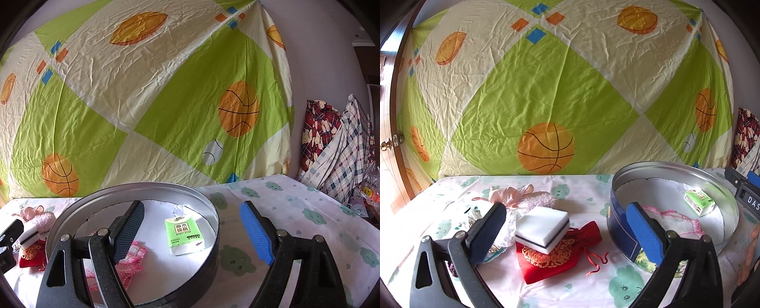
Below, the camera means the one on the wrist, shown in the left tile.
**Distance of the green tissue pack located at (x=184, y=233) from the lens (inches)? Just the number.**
7.8

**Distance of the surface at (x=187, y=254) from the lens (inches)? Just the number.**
7.3

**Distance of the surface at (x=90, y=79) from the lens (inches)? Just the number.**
9.7

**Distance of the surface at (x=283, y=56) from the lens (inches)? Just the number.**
13.0

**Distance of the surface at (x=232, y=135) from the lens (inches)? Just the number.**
15.6

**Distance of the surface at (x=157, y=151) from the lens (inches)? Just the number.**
14.7

